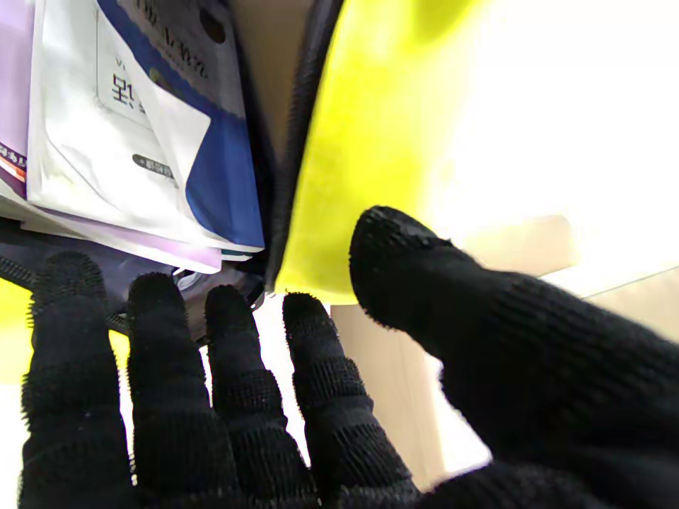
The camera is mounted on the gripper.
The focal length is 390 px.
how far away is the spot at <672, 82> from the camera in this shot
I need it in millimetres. 442 mm
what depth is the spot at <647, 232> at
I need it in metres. 0.416 m
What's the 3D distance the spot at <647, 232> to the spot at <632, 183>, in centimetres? 5.6 cm
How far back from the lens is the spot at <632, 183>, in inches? 17.2 in
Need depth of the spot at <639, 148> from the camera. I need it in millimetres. 441 mm
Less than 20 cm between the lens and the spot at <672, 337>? no
